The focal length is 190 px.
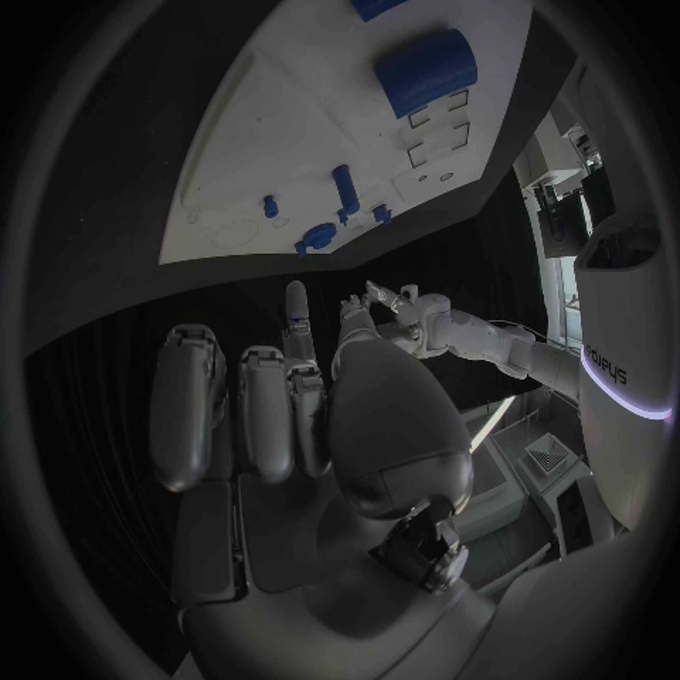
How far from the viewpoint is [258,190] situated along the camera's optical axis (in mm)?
141

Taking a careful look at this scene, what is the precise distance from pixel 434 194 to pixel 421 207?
0.071 meters

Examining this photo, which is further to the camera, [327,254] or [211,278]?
[327,254]

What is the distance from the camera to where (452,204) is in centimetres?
39.8

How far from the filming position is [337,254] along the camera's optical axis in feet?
1.761

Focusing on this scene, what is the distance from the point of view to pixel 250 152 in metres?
0.099

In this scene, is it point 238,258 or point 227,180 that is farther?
point 238,258

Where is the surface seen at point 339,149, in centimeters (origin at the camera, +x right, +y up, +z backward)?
(0.3, 12.8, -13.1)

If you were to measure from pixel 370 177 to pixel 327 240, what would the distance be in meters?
0.134

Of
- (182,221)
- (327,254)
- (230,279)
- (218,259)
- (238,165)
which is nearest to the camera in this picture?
(238,165)

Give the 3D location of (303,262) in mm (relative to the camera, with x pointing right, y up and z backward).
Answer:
(-82, 158, -480)

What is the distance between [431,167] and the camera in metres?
0.200

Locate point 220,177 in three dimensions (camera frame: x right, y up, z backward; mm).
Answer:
(-84, 94, -105)

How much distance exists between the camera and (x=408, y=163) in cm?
19.3

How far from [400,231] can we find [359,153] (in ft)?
1.400

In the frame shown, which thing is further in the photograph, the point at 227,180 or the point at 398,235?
the point at 398,235

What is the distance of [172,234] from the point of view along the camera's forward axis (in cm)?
14.3

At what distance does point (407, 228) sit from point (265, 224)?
436mm

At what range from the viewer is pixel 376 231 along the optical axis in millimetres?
444

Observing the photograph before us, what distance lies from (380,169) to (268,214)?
0.141 metres

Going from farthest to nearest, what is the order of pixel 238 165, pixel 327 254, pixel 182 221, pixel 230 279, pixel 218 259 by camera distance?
pixel 327 254 > pixel 230 279 > pixel 218 259 > pixel 182 221 > pixel 238 165

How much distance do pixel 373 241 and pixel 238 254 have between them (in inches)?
15.41

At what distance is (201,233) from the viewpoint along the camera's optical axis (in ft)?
0.562
